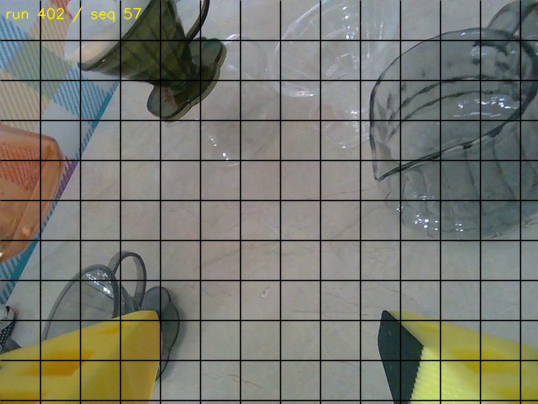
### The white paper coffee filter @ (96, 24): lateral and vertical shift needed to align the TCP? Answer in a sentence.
To center the white paper coffee filter @ (96, 24) on the tool axis, the gripper moves 12.9 centimetres left and 8.4 centimetres up.

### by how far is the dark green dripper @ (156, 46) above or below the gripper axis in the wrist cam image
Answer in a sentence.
In the gripper frame, the vertical correction needed to align with the dark green dripper @ (156, 46) is 6.9 centimetres up.

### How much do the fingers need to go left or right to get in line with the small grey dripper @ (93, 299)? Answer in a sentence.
The left/right gap between the gripper fingers and the small grey dripper @ (93, 299) measures 17.0 centimetres left.

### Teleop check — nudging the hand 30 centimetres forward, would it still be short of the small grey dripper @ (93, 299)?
no

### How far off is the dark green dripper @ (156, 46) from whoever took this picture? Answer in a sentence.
The estimated depth of the dark green dripper @ (156, 46) from the camera is 25.3 centimetres.

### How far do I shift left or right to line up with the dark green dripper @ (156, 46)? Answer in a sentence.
Relative to the jaws, the side-to-side position of the dark green dripper @ (156, 46) is 8.6 centimetres left.

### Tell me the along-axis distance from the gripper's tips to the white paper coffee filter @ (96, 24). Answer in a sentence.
The gripper's remaining advance to be level with the white paper coffee filter @ (96, 24) is 21.3 centimetres.

